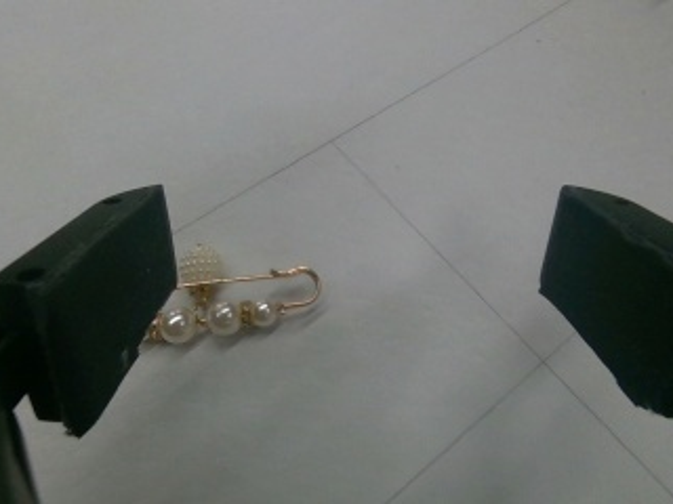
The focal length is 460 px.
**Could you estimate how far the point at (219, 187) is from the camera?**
Roughly 14.4 cm.

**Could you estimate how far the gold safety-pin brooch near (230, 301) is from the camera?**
Roughly 12.7 cm.

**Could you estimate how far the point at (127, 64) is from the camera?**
Roughly 16.8 cm.

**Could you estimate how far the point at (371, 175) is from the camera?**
Roughly 14.8 cm.

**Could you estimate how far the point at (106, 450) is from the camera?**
Roughly 11.0 cm.

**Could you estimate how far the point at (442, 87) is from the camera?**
Roughly 16.5 cm.

